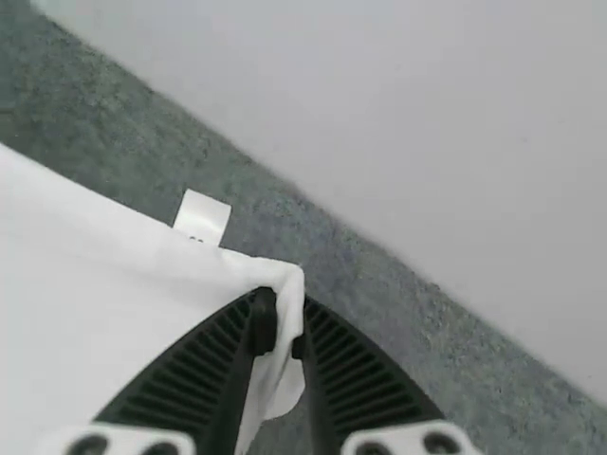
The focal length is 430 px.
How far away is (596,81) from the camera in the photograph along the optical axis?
0.221 m

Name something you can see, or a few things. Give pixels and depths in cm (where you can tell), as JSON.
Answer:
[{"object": "pale back wall", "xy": [398, 114], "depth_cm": 28.2}, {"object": "small white label", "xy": [201, 216]}, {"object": "shirt", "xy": [105, 303]}]

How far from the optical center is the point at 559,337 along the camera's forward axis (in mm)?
384

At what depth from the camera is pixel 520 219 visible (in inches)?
12.34

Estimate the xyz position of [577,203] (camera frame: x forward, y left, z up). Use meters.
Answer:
(0.285, -0.183, 0.014)

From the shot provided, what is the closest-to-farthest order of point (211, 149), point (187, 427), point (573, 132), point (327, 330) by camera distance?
point (187, 427)
point (327, 330)
point (573, 132)
point (211, 149)

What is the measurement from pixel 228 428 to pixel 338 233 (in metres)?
0.244

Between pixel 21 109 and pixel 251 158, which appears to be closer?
pixel 21 109

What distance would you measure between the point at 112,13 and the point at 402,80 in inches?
7.91

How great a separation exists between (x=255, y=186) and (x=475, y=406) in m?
0.229

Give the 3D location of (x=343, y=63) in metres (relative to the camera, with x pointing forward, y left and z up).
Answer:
(0.269, -0.028, 0.100)

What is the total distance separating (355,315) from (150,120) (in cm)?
19.5

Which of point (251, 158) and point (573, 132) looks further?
point (251, 158)

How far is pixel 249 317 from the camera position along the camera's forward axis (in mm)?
113

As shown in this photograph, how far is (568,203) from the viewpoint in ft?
0.945

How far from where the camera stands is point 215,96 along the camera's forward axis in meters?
0.314

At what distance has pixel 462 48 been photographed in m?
0.235

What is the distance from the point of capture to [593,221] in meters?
0.290
